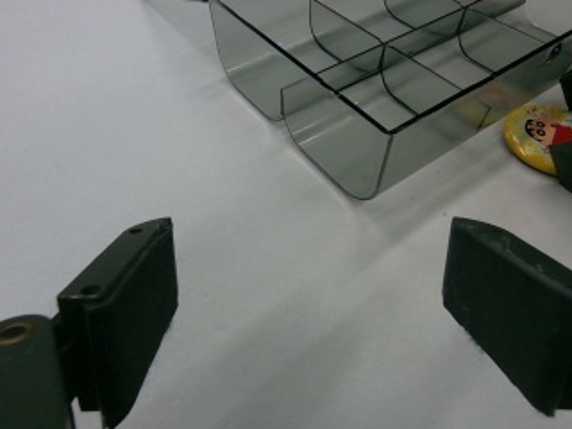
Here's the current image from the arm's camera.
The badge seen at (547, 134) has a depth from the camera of 6.9 inches.
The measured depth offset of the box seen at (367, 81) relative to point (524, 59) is 2.4 inches.
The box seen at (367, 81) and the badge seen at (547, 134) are 3.5 inches apart.
